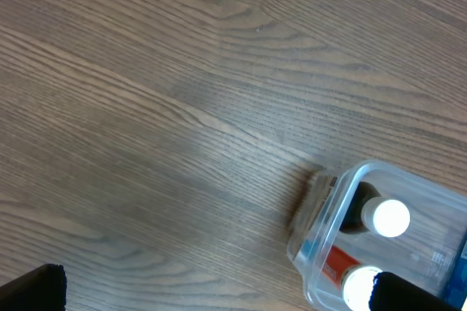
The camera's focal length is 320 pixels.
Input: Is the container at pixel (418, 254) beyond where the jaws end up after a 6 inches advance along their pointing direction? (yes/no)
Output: Yes.
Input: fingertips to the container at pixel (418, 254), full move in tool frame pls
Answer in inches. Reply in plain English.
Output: It's 9.3 inches to the right, 7.1 inches down and 8.7 inches forward.
